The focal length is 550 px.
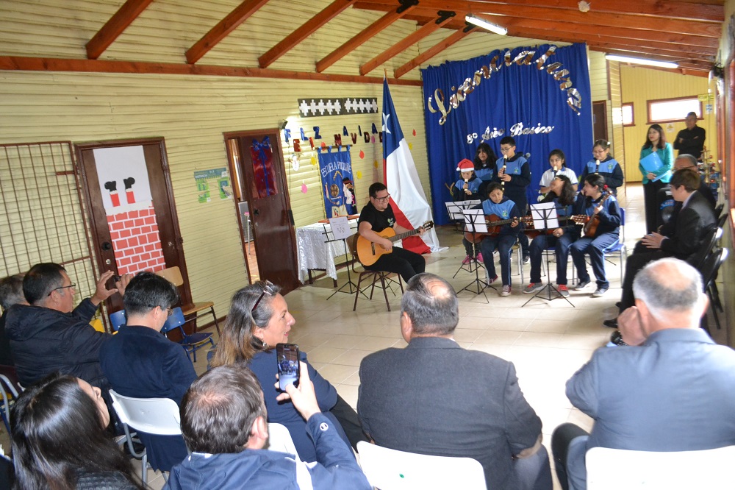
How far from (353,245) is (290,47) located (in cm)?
293

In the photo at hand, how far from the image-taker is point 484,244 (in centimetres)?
657

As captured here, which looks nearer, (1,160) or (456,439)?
(456,439)

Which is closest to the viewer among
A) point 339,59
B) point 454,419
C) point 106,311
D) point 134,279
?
point 454,419

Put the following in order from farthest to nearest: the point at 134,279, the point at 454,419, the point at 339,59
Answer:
the point at 339,59
the point at 134,279
the point at 454,419

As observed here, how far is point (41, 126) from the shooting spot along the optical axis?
5.09 meters

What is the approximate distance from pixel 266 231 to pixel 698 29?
17.7ft

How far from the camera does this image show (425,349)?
1.98 meters

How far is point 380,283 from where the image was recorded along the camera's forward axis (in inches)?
307

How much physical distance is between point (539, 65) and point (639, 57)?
1.69 metres

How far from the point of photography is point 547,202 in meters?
6.25

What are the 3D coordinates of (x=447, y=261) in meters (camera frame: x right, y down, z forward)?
(1.23, 0.26, 8.54)

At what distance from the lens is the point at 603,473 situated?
168cm

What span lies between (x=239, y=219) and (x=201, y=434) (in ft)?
19.3

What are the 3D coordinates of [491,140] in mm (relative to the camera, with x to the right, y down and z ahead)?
(2481, -2098, 11086)

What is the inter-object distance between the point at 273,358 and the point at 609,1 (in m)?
4.45

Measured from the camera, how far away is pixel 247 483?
4.72 feet

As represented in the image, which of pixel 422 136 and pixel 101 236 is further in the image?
pixel 422 136

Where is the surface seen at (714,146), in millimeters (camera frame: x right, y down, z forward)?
(9475, -2703, 15133)

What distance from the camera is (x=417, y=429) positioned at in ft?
6.28

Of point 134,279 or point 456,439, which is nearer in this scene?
point 456,439

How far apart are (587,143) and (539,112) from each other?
106 cm

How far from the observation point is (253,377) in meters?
1.72
